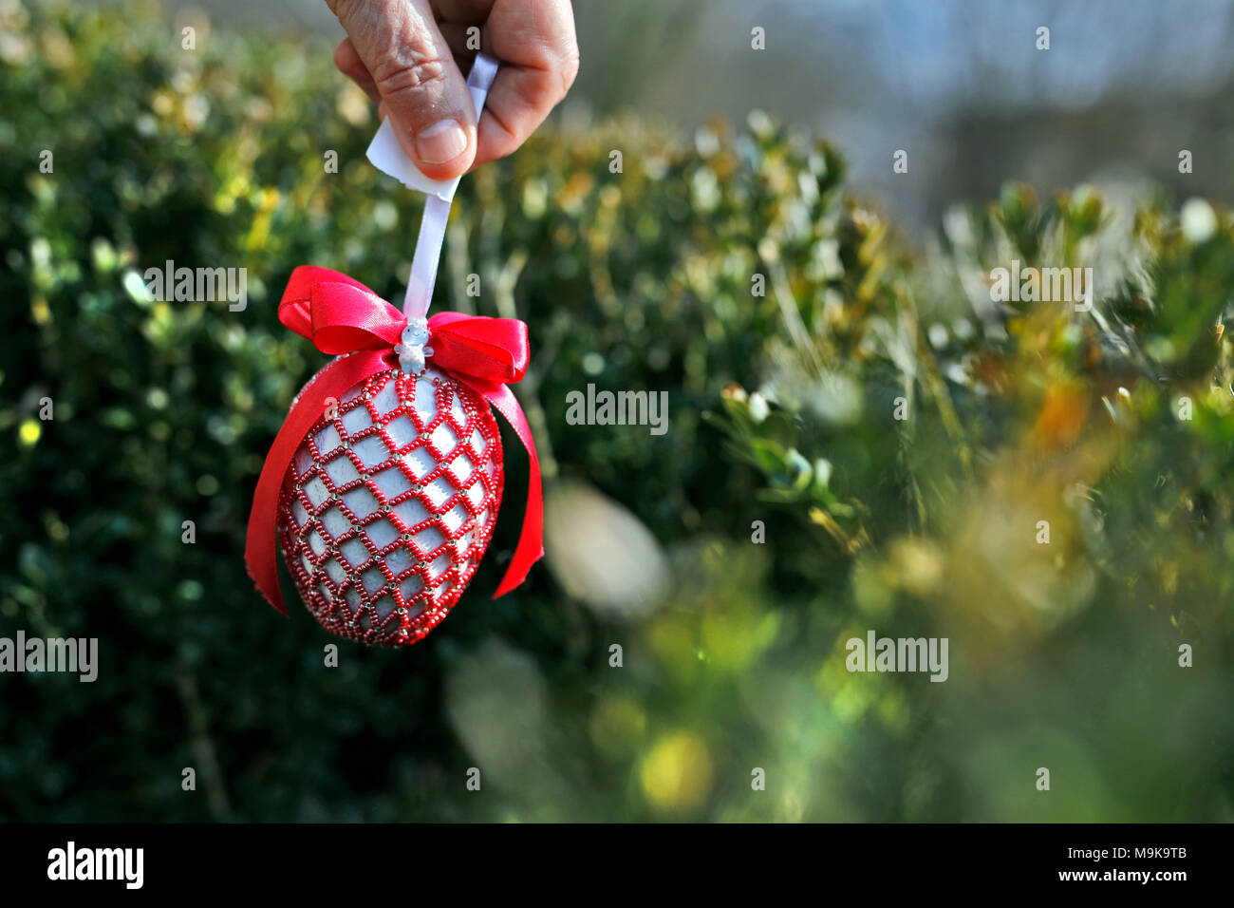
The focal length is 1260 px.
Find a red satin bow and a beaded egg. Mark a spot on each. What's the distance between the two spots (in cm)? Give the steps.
Red satin bow: pixel (370, 354), depth: about 38.8 cm
Beaded egg: pixel (390, 505), depth: about 37.7 cm
Difference across the image: about 4.6 cm
Depth difference = 38.8 - 37.7 = 1.1 cm
Distance = sqrt(difference across the image^2 + depth difference^2) = sqrt(4.6^2 + 1.1^2) = 4.7 cm
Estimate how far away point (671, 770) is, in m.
0.25
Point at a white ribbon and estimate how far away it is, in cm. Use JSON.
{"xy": [432, 189], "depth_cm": 38.5}
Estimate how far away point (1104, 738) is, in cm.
24.3
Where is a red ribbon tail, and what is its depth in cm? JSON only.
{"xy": [282, 463], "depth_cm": 38.3}
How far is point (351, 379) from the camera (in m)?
0.38
